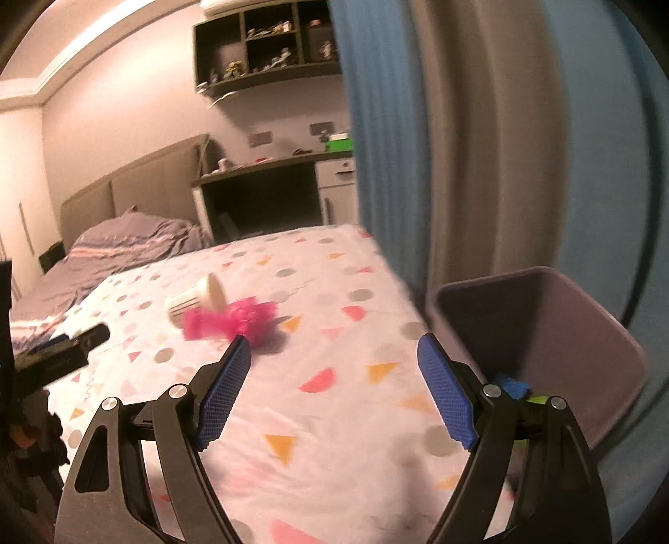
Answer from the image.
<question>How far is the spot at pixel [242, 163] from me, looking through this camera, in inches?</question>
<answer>The spot at pixel [242, 163] has a depth from the camera of 69 inches.</answer>
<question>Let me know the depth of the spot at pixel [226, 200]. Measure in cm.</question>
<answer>The range from the camera to the spot at pixel [226, 200] is 156 centimeters.</answer>
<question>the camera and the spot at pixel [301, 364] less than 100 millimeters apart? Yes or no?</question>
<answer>No</answer>
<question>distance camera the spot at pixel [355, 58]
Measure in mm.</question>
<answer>The z-distance from the camera to the spot at pixel [355, 58] is 814 millimeters.</answer>
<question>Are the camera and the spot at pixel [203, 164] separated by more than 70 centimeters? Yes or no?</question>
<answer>Yes</answer>
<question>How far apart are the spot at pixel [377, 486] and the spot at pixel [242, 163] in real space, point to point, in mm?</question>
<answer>The 3D distance between the spot at pixel [377, 486] and the spot at pixel [242, 163] comes to 2010 millimeters.</answer>
